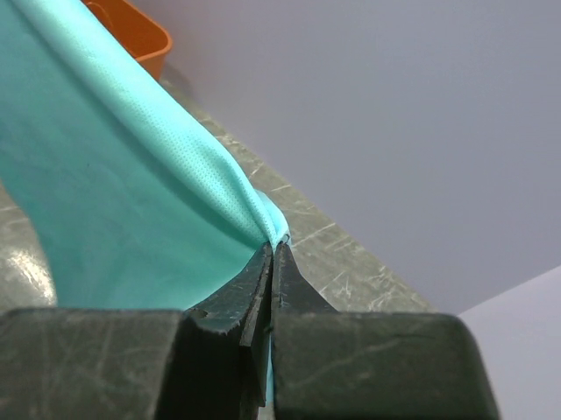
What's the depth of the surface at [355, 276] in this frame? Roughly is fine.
The camera is 79 centimeters from the surface at [355, 276].
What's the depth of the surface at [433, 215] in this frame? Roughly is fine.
The camera is 71 centimeters from the surface at [433, 215].
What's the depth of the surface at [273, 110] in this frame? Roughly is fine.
The camera is 80 centimeters from the surface at [273, 110].
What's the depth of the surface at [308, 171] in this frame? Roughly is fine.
The camera is 84 centimeters from the surface at [308, 171].
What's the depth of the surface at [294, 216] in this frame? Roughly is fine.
The camera is 83 centimeters from the surface at [294, 216].
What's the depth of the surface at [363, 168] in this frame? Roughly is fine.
The camera is 75 centimeters from the surface at [363, 168].
